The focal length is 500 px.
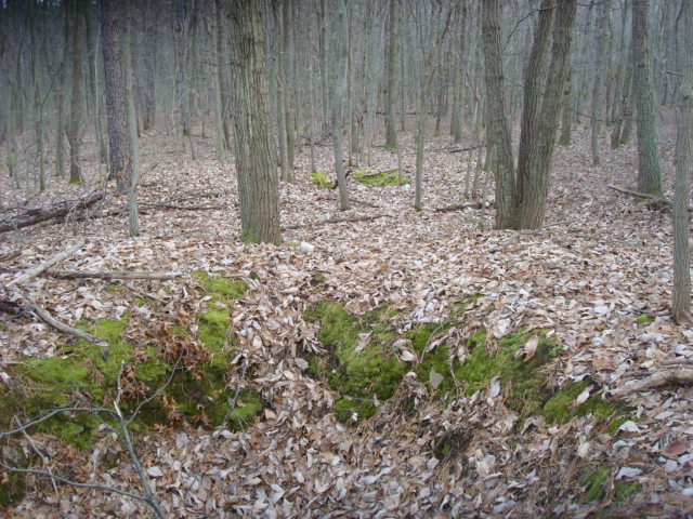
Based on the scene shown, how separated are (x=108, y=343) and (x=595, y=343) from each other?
4279mm

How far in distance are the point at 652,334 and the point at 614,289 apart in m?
1.12

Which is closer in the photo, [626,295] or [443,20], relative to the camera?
[626,295]

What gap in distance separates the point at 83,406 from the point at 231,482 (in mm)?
1417

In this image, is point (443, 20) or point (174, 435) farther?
point (443, 20)

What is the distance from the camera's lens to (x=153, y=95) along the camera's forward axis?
2861cm

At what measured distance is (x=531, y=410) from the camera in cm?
383

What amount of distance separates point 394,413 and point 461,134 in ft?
67.0

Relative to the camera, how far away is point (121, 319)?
4965 millimetres

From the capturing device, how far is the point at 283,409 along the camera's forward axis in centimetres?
480

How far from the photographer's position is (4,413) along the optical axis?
396 centimetres

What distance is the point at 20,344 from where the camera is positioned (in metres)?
4.42

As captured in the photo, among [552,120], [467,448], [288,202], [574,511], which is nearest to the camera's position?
[574,511]

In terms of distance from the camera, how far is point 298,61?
16.3 metres

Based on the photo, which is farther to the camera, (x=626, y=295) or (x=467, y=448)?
(x=626, y=295)

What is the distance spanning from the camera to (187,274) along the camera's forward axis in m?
5.71

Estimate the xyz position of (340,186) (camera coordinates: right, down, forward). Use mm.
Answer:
(-134, -1646, 11305)

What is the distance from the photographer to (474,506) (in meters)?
3.37

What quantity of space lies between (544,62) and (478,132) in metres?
4.82

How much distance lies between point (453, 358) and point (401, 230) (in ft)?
16.2

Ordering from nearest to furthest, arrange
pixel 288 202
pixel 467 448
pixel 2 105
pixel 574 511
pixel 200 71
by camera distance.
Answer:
pixel 574 511, pixel 467 448, pixel 288 202, pixel 200 71, pixel 2 105

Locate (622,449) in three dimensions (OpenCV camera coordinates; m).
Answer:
(1.68, 1.16, 3.06)

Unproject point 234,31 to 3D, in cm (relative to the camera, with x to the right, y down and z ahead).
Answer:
(-143, -291, 641)
